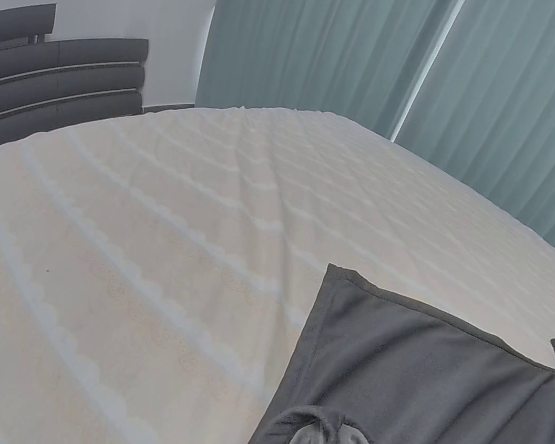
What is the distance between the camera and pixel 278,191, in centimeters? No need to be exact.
40 centimeters
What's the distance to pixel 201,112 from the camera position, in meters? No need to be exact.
0.66 meters
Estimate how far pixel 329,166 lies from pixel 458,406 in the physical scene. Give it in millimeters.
506 millimeters
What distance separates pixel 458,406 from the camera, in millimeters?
159 millimeters
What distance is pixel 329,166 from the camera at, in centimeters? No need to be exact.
59 centimeters
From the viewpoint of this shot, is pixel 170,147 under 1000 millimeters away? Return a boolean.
true
